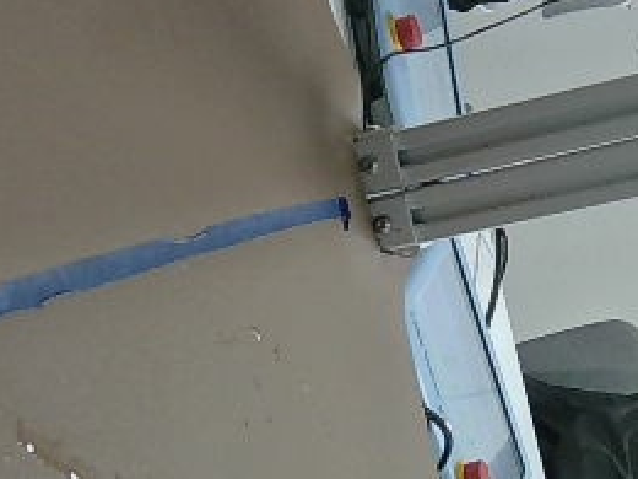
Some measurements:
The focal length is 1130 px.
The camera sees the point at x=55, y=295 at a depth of 36 cm.
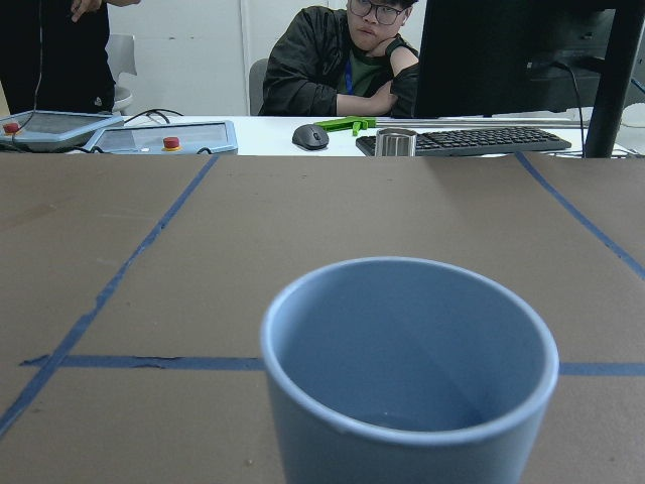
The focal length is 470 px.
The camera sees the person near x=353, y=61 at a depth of 133 cm.
